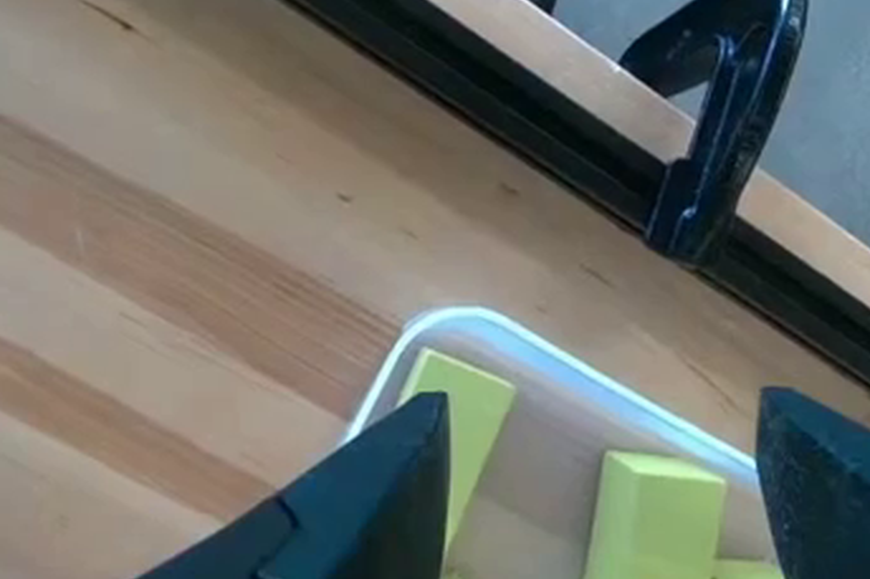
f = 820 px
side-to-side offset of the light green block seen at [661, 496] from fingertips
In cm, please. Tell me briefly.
Should be 2.8 cm right.

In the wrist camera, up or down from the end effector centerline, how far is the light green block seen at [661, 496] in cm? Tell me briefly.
9.3 cm down in the wrist view.

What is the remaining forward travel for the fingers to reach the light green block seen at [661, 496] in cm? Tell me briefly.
Estimated 11.5 cm.

